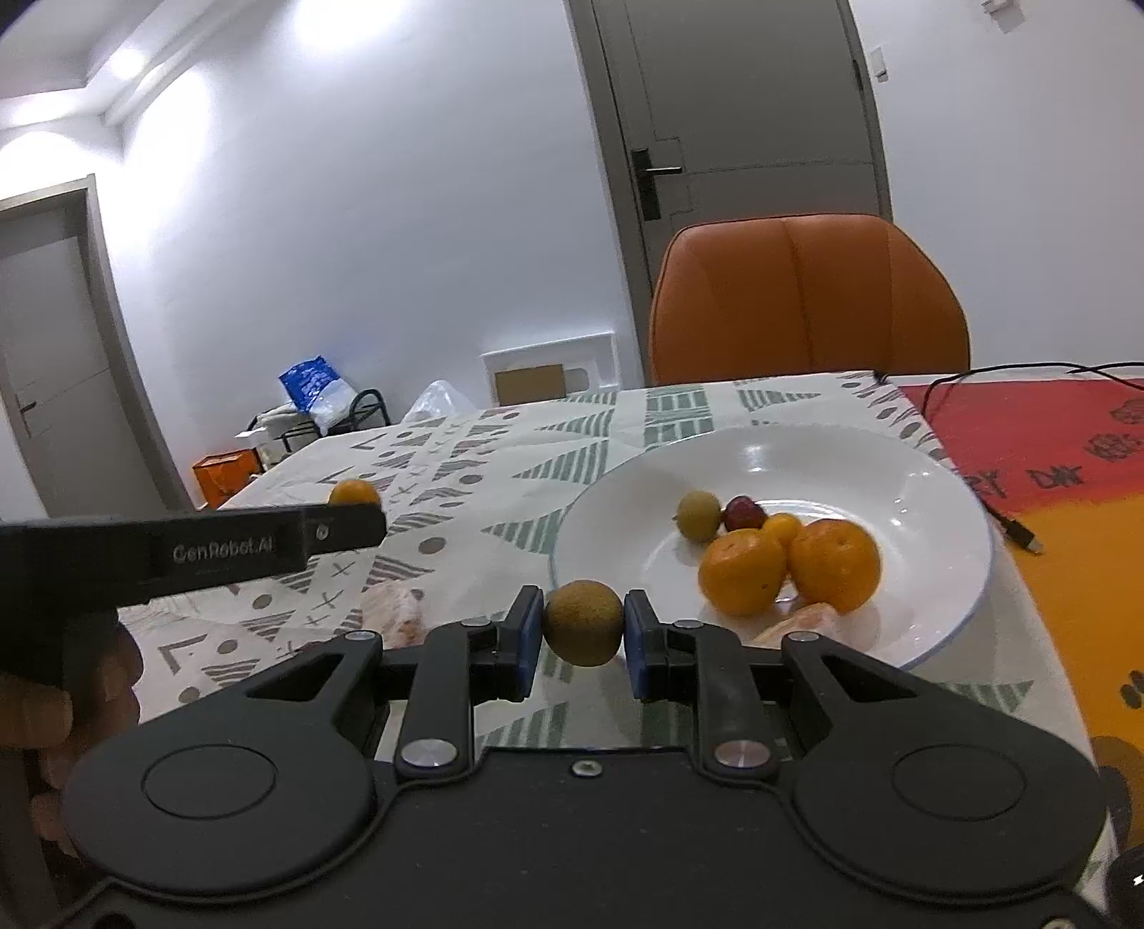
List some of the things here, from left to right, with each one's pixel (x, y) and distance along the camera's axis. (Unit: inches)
orange box: [220, 477], 83.6 in
blue white plastic bag: [314, 388], 71.4 in
gray door: [725, 109], 51.2 in
brown leather chair: [749, 298], 27.5 in
white plate: [934, 538], 8.3 in
black cable: [1014, 529], 8.9 in

